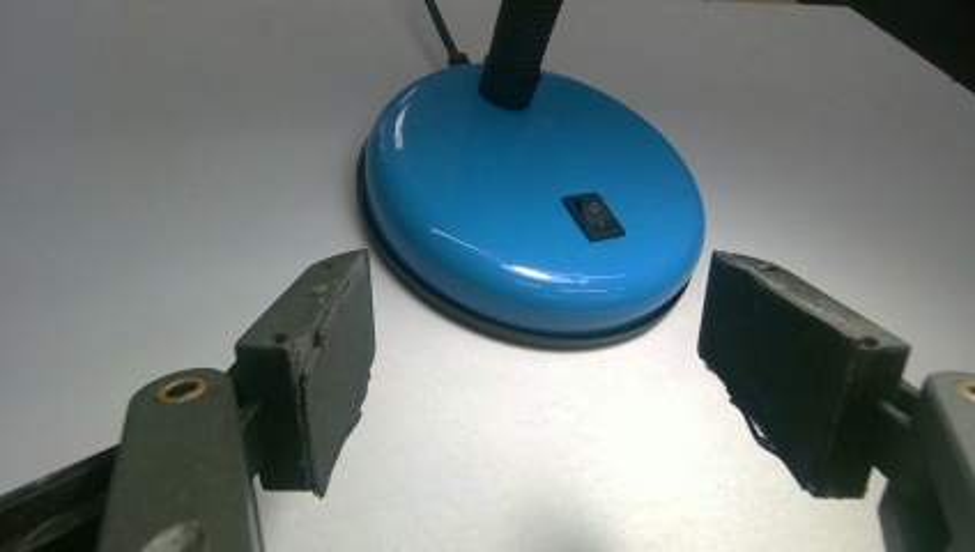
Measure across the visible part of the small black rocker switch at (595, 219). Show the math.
Real span ≈ 2.0 cm
Edges: (577, 194), (608, 237)
Span in pixels = √((608 − 577)² + (237 − 194)²) = 53 px
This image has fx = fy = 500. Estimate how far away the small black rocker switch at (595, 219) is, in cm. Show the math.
Depth = focal length × real span ÷ span in pixels = 500 × 2.0 ÷ 53 = 18.9 cm
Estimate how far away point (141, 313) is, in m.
0.15
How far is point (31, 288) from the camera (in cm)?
14.5
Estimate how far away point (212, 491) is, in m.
0.05
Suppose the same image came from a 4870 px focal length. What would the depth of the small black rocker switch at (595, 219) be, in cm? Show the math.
Depth = focal length × real span ÷ span in pixels = 4870 × 2.0 ÷ 53 = 183.8 cm
